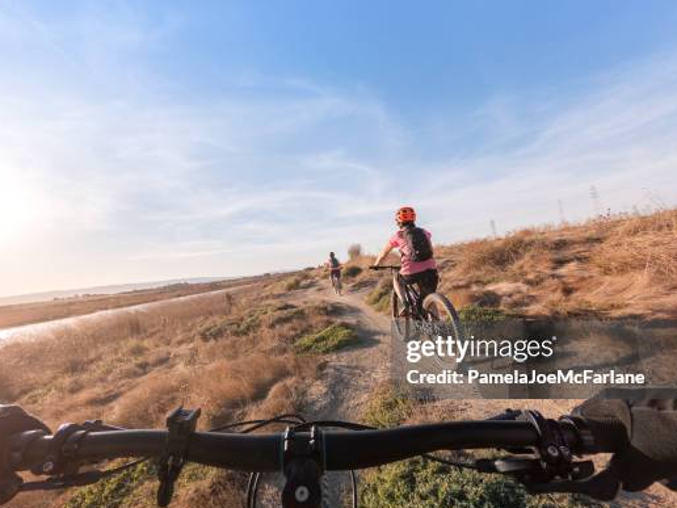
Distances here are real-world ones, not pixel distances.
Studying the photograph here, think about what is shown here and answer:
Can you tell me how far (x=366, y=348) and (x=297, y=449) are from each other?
29.9ft

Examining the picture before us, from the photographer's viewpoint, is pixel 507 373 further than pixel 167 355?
No

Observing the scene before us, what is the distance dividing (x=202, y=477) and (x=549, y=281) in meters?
10.2

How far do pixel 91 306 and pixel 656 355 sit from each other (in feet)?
275

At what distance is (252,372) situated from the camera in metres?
8.13

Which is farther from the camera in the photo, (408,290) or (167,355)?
(167,355)

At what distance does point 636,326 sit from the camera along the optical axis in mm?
6956

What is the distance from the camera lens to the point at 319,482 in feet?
3.20

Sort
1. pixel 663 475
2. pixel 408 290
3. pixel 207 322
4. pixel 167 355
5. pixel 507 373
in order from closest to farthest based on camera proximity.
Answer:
pixel 663 475
pixel 507 373
pixel 408 290
pixel 167 355
pixel 207 322

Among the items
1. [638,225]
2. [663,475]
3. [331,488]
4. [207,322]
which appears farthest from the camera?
[207,322]

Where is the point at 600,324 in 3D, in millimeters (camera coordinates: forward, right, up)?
(7454, 5095, -1408)

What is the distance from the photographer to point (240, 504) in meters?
4.28

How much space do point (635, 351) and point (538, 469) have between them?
22.5 feet

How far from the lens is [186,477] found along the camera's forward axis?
508cm

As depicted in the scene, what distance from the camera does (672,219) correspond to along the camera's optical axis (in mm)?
10756

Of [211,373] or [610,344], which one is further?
[211,373]

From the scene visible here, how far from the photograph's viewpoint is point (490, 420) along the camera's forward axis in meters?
1.31

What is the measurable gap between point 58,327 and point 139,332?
682 inches

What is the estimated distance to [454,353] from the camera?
7.38 metres

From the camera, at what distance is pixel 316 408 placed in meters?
6.66

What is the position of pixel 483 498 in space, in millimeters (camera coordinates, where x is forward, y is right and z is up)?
(3298, 1278, -2175)

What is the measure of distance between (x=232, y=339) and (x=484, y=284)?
894cm

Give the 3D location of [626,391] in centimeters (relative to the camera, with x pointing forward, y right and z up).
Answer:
(140, 105, -51)
